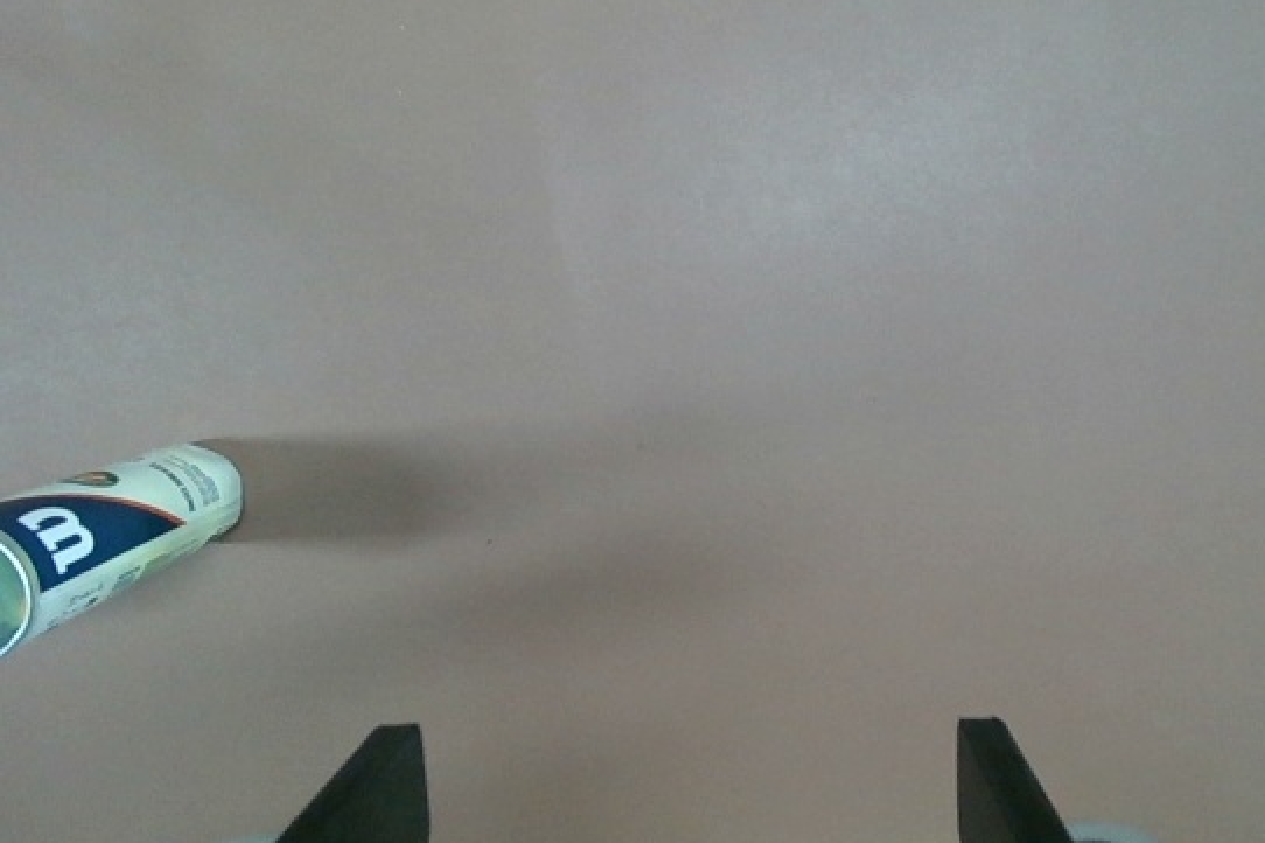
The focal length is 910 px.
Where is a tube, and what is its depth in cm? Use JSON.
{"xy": [108, 526], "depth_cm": 49.7}
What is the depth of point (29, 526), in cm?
45.1
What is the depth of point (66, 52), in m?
0.597
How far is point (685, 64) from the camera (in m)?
0.608
